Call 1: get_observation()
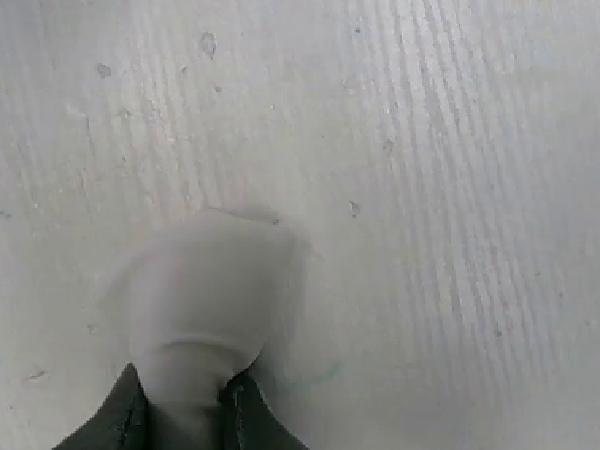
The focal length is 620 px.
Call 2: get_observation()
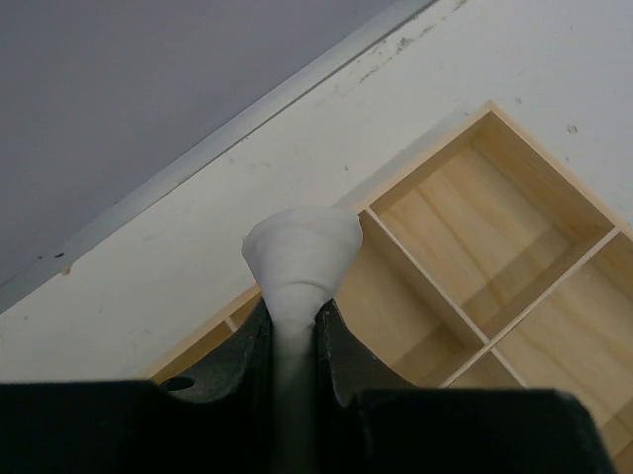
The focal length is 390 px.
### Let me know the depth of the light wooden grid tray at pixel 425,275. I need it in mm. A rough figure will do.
230 millimeters

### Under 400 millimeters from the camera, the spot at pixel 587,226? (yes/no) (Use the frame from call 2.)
yes

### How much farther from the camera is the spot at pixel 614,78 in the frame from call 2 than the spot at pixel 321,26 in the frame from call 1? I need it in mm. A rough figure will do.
167 millimeters

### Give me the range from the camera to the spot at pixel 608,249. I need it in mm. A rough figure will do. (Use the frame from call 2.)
245 millimeters

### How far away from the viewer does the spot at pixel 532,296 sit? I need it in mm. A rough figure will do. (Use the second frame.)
232 millimeters

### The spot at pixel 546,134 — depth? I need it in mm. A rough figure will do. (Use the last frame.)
298 millimeters

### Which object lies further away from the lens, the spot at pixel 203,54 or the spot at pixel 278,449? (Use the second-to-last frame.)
the spot at pixel 203,54

